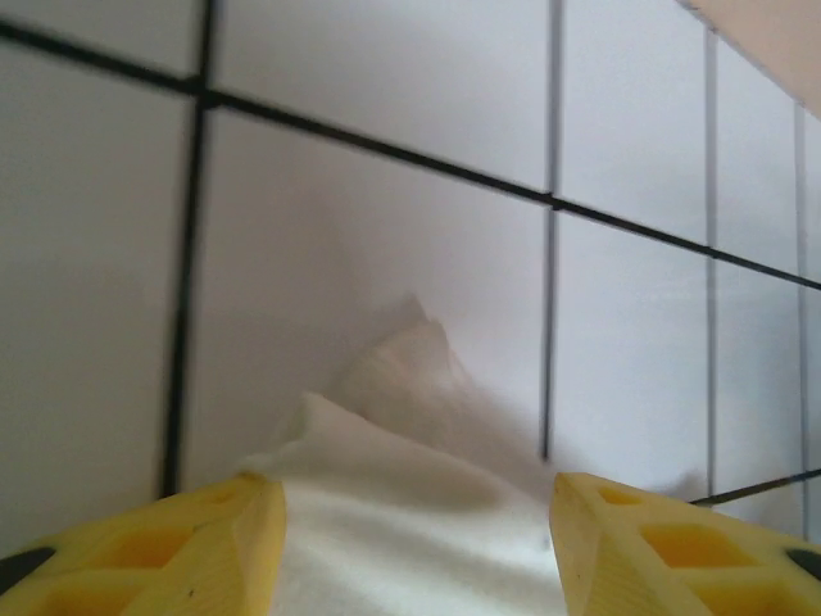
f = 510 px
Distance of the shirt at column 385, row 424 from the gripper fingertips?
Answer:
approximately 2.4 centimeters
